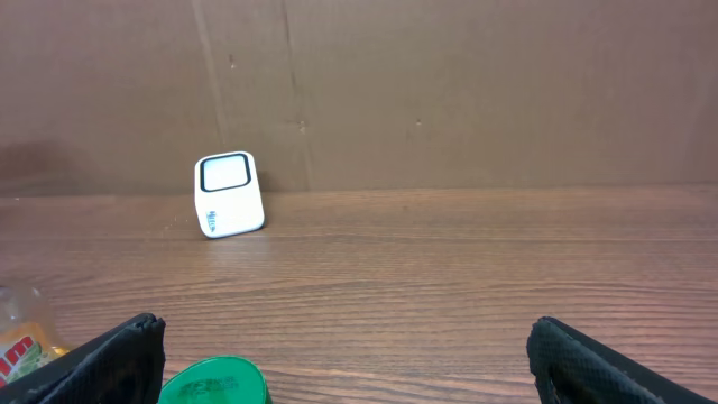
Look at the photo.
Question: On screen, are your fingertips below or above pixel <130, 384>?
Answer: above

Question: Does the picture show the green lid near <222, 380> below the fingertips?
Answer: yes

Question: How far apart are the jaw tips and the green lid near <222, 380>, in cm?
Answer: 15.2 centimetres

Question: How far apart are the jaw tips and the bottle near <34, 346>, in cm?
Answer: 24.9 centimetres

